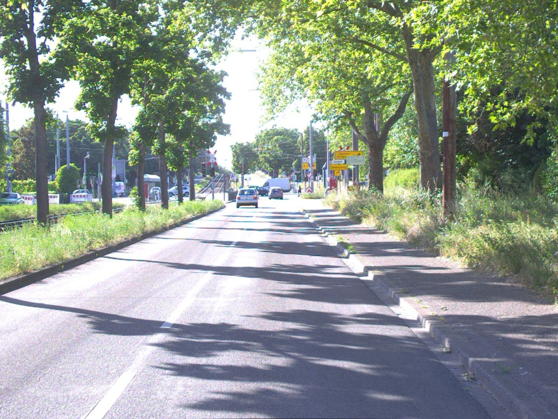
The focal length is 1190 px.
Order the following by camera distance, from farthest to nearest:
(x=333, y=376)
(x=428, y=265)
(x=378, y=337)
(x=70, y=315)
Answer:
1. (x=428, y=265)
2. (x=70, y=315)
3. (x=378, y=337)
4. (x=333, y=376)

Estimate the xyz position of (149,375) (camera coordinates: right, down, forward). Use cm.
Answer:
(-104, 132, 959)

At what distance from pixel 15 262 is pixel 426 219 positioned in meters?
14.2

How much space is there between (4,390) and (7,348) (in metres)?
2.37

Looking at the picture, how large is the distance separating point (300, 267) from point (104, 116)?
16.8 meters

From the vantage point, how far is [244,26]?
1478 inches

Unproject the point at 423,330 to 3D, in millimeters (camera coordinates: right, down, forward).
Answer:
(1530, 1264, 12625)

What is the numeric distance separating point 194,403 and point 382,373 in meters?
1.95

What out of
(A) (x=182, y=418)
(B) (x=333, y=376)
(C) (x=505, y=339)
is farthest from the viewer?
(C) (x=505, y=339)

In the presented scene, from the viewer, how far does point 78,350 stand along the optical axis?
1107 centimetres

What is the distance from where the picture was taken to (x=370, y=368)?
32.7 feet

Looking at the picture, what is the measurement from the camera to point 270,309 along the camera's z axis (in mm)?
14551

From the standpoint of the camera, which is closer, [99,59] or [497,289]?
[497,289]

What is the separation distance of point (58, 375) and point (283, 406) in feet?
7.71

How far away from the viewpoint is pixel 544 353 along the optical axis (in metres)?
10.1

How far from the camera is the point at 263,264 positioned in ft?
76.8

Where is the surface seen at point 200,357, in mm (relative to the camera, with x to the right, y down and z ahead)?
(-698, 1301, 10633)

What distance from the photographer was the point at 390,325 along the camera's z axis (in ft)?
43.0

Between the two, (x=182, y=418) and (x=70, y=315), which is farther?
(x=70, y=315)

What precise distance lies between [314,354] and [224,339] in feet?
4.40

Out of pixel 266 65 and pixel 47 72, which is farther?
pixel 266 65

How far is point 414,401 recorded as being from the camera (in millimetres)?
8526

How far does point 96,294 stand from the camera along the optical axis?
1662cm
